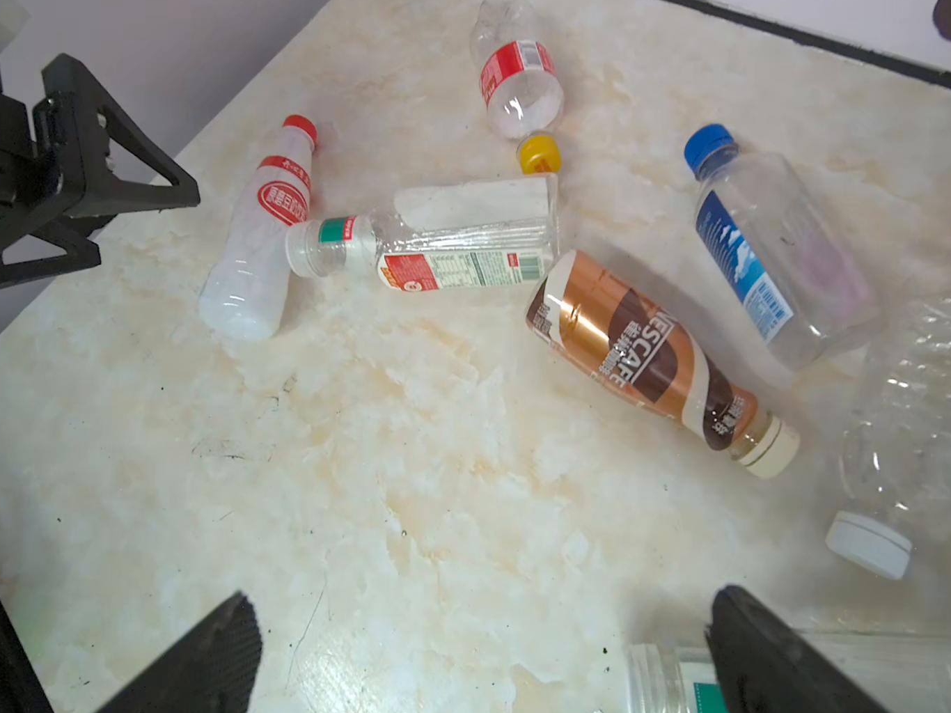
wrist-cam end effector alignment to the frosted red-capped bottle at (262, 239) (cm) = 17.2 left, 0.1 up
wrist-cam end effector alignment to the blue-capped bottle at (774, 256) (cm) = 16.6 right, 1.3 up
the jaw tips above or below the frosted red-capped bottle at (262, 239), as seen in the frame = below
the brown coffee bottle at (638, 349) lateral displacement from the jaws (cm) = 8.4 right
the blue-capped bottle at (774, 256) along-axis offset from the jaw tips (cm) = 20.5
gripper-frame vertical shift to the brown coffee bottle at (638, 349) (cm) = 2.8 down
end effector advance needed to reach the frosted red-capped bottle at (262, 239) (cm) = 29.0
